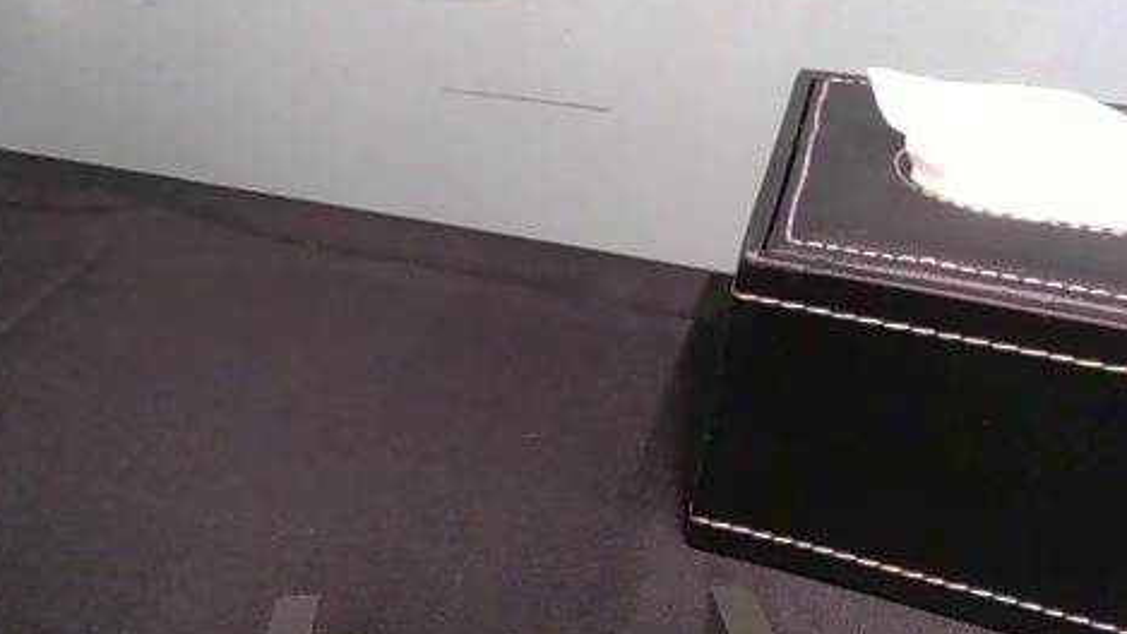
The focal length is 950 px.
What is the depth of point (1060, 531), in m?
0.22
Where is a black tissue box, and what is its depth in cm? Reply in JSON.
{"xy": [959, 426], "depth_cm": 21.1}
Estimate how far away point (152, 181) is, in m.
0.46
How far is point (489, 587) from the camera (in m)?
0.26
